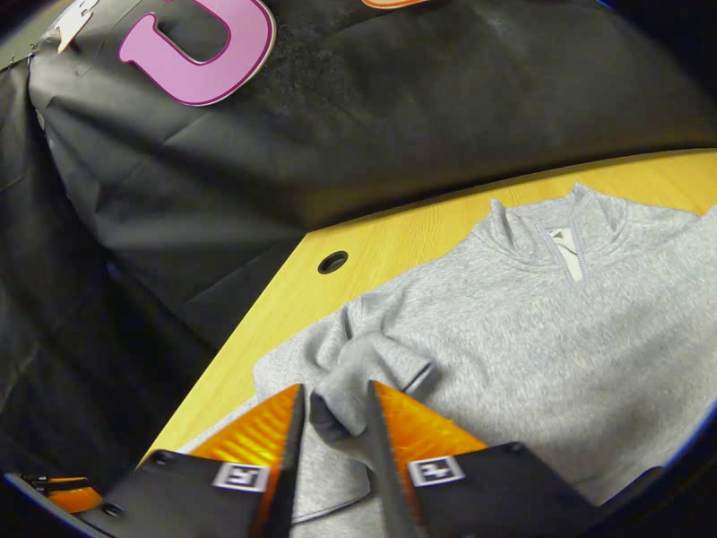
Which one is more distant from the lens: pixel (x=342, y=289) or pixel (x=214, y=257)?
pixel (x=214, y=257)
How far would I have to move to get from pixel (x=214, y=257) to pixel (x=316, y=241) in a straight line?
21.5 centimeters
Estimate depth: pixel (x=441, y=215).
39.8 centimeters
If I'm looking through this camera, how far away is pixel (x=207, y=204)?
45.8 centimeters
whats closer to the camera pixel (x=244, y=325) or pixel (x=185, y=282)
pixel (x=244, y=325)
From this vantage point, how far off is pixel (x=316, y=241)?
53.0 centimeters
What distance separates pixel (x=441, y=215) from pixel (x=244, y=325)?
35.5 centimeters
